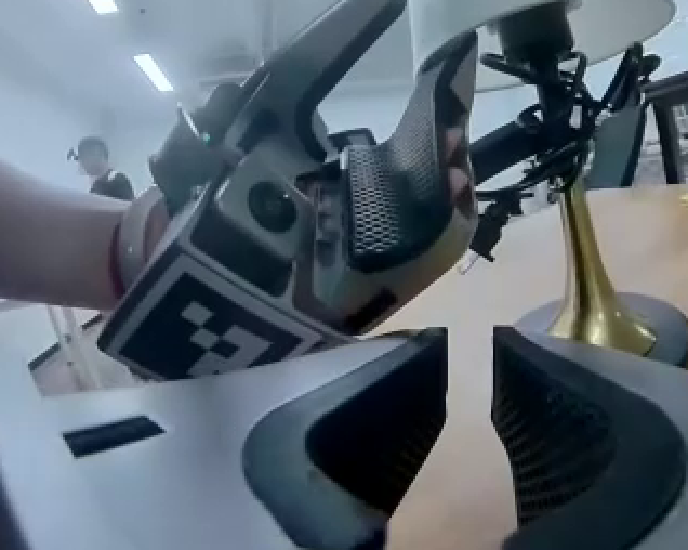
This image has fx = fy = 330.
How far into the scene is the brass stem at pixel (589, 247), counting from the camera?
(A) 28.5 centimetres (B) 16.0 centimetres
B
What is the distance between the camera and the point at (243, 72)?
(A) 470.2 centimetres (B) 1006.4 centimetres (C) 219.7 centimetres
A
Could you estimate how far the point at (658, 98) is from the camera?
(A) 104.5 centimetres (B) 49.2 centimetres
B
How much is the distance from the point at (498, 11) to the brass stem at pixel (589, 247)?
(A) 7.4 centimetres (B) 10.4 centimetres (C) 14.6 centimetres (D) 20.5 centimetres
C
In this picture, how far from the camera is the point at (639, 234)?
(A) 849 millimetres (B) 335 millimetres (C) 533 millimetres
B
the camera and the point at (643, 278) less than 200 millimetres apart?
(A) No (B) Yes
A
